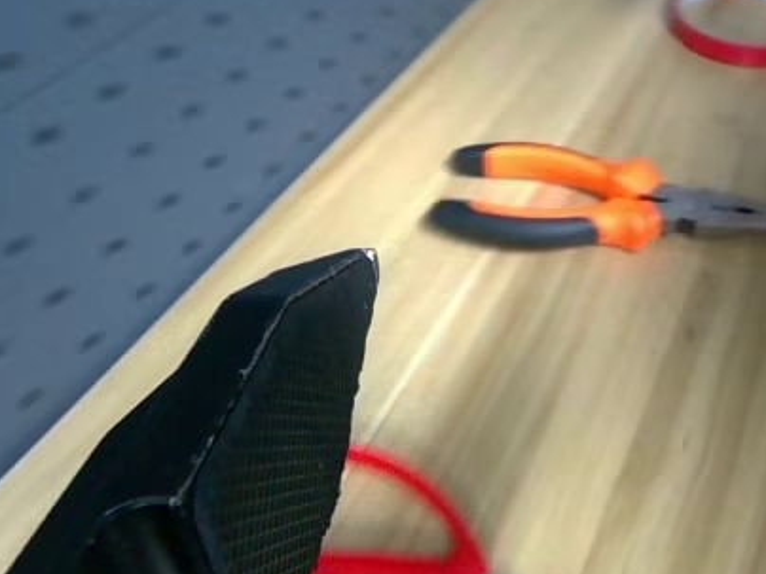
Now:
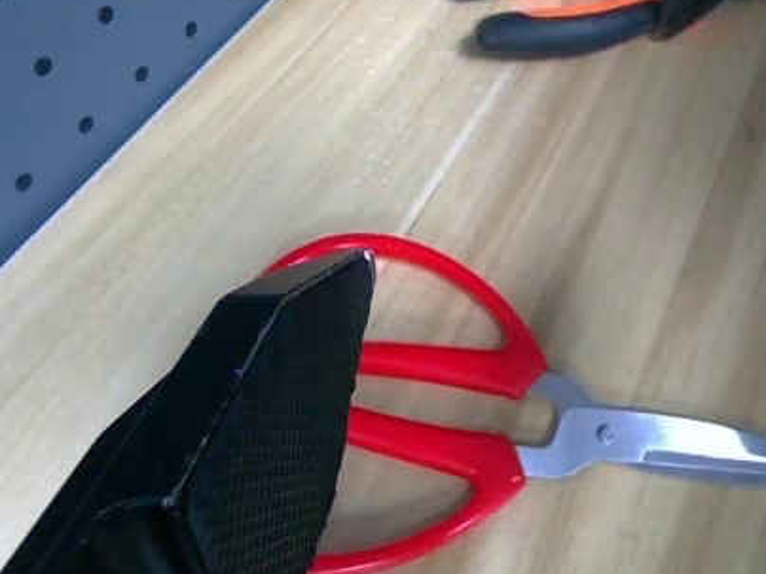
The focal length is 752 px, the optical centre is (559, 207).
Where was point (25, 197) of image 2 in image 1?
[27, 414]
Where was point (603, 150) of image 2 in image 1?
[553, 354]
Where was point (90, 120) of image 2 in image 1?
[92, 339]
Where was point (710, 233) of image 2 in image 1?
[648, 434]
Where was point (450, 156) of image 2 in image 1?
[414, 363]
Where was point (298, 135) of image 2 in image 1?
hidden
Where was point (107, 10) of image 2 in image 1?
[115, 240]
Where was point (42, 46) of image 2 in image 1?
[56, 278]
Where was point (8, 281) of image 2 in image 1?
[5, 495]
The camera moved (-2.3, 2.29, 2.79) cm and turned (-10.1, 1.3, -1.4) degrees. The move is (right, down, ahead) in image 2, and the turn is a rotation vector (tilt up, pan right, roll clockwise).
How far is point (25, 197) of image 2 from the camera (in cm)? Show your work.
In image 1: (27, 414)
Lens distortion: too large to triangulate
Depth ≈ 22.0 cm
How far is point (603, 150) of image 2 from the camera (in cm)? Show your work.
In image 1: (553, 354)
Lens distortion: small
Corrected for the turn = (553, 354) rotated by (10.1, -1.3, 1.4) degrees = (534, 219)
Shift in x = 534 - 603 = -69 px
Pixels from centre = 534 - 559 = -25 px
Depth = (focal length · move right - pixels from centre · move ahead) / shift = (752 · (-2.3) - (-25) · 2.79) / (-69) = (-1729.6 - (-69.75)) / (-69) = -1659.85 / (-69) = 24.1 cm
